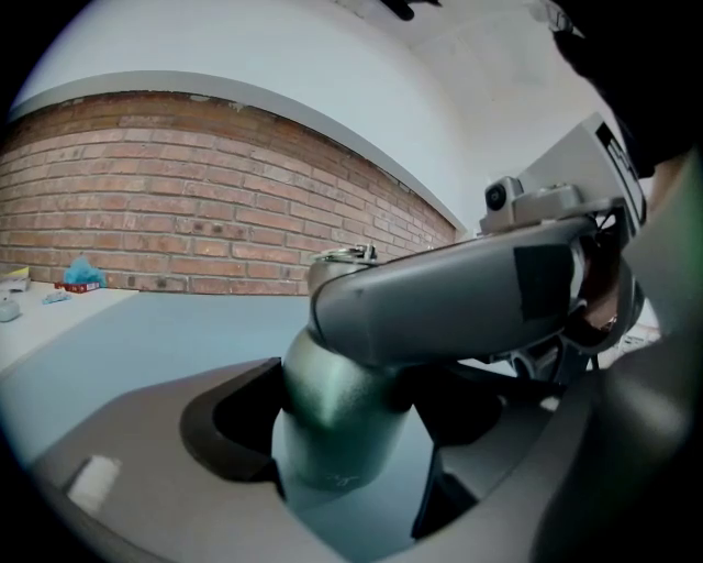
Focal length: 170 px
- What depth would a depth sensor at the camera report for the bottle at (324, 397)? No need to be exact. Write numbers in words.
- eight centimetres
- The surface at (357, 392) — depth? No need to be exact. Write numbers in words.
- eight centimetres
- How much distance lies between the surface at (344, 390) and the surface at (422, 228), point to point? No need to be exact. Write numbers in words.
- one hundred twenty-two centimetres
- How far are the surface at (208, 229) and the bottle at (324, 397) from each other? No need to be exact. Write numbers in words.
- fifty-seven centimetres
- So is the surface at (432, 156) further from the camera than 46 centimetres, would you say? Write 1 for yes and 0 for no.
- 1
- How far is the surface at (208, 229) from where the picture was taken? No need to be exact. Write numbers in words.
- forty centimetres
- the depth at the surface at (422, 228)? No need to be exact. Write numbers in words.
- one hundred nine centimetres
